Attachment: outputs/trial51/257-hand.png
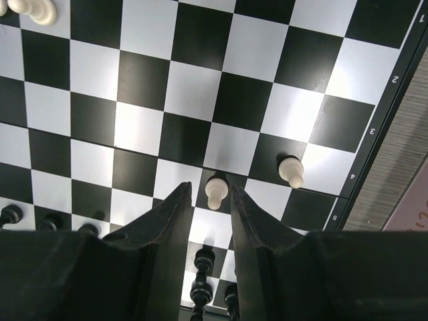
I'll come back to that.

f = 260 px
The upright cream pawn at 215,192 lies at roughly 17.2 centimeters from the camera.
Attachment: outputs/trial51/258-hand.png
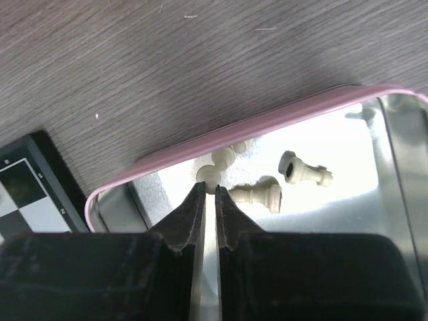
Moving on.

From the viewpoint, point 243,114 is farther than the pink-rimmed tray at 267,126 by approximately 5.2 centimeters.
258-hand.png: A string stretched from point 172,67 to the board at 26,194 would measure 14.9 centimeters.
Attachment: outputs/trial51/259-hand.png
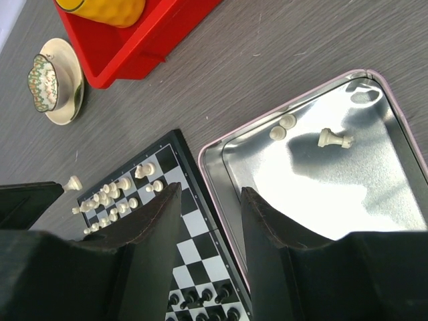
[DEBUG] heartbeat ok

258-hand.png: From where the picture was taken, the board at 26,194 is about 20.1 centimeters away.
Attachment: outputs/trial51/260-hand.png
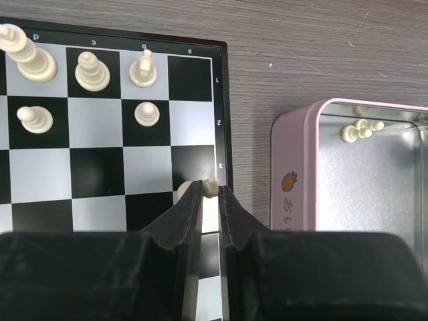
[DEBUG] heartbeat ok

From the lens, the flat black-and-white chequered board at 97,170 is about 16.6 centimeters away.
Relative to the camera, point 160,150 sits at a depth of 17.9 centimeters.
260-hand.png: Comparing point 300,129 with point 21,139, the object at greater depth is point 300,129.
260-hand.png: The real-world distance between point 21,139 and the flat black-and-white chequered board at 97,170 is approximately 4.6 centimeters.
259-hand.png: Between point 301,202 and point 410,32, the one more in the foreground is point 410,32.
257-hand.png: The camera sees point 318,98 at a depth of 15.7 centimeters.
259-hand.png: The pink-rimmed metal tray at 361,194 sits 25.1 centimeters from the camera.
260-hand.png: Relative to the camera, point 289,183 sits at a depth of 19.8 centimeters.
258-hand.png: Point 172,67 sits 17.3 centimeters from the camera.
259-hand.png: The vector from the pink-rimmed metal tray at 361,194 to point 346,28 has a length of 15.7 centimeters.
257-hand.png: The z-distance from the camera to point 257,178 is 17.9 centimeters.
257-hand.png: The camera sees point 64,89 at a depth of 16.9 centimeters.
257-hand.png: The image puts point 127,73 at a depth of 16.2 centimeters.
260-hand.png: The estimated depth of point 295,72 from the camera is 23.3 centimeters.
